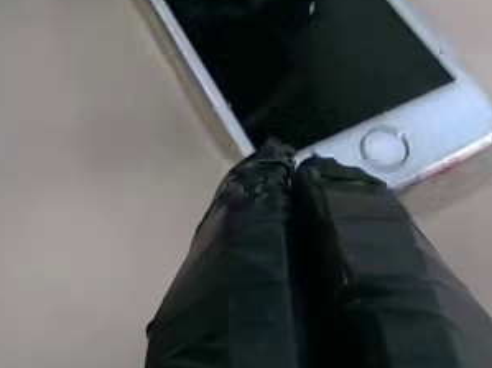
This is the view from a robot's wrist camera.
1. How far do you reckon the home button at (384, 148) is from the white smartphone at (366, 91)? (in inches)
0.6 in
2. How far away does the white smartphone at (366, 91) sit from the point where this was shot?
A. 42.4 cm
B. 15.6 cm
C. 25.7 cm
B
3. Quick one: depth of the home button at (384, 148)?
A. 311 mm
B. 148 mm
B
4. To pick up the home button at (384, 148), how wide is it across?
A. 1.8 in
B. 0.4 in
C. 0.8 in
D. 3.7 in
B
